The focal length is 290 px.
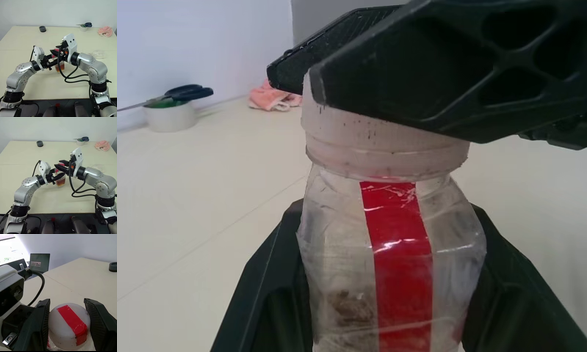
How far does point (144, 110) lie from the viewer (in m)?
0.513

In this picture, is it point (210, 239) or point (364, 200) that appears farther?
point (210, 239)

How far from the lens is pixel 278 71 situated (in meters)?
0.075

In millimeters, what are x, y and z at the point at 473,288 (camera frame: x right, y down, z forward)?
(26, 24, 62)

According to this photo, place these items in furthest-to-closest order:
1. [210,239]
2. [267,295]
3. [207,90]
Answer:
[207,90], [210,239], [267,295]

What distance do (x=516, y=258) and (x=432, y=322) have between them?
0.023 meters

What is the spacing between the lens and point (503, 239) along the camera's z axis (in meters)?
0.069

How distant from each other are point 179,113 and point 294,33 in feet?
1.416

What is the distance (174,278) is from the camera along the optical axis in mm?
247

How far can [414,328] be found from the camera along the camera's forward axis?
6.1 cm

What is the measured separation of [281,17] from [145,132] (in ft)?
1.494

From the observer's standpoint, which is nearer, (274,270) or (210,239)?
(274,270)

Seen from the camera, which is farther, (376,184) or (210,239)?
(210,239)

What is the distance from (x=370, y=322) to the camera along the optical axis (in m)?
0.061

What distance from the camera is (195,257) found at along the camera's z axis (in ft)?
0.878

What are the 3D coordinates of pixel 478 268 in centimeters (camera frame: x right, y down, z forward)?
(2.7, 1.9, 6.1)

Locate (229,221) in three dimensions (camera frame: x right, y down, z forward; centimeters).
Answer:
(-13.3, 4.7, 31.3)

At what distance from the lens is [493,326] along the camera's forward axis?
61 millimetres

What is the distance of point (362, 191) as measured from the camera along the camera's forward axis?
6.1cm

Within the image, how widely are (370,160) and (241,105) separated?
0.689 meters

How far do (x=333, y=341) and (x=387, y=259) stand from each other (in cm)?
2.6

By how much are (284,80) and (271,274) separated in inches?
1.91

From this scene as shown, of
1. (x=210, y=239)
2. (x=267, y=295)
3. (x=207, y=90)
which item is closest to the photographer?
(x=267, y=295)
